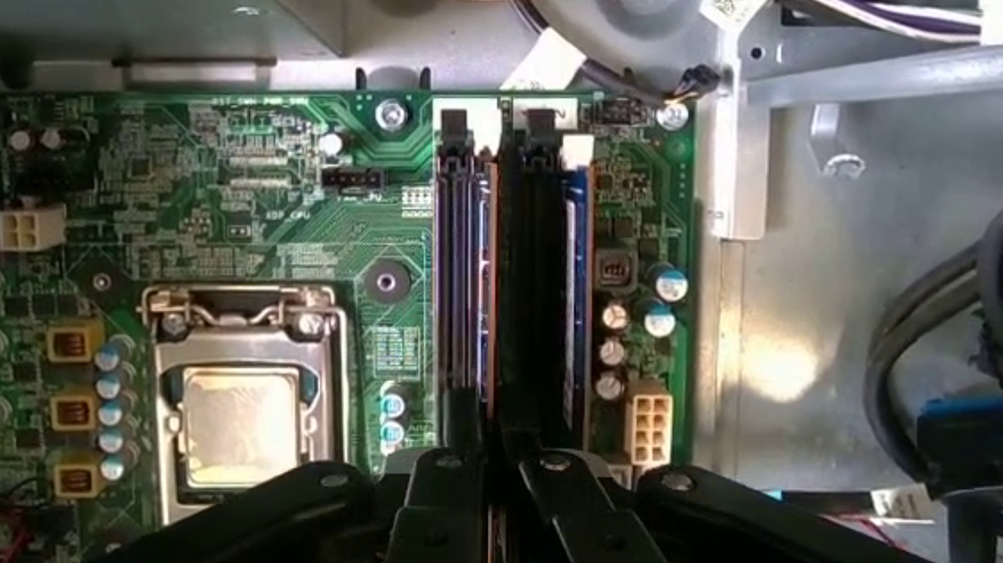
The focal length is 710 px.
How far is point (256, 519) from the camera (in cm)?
9.0
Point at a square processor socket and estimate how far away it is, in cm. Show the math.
Pixel: (242, 440)
Edges: (183, 428), (301, 428)
Apparent size = 301 − 183 = 118 px
Real size ≈ 3.1 cm
Distance = focal length × real size / apparent size = 710 × 3.1 / 118 = 18.7 cm
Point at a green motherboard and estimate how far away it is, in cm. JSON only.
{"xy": [138, 304], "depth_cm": 18.6}
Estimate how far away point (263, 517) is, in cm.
9.1
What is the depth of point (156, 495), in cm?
18.9
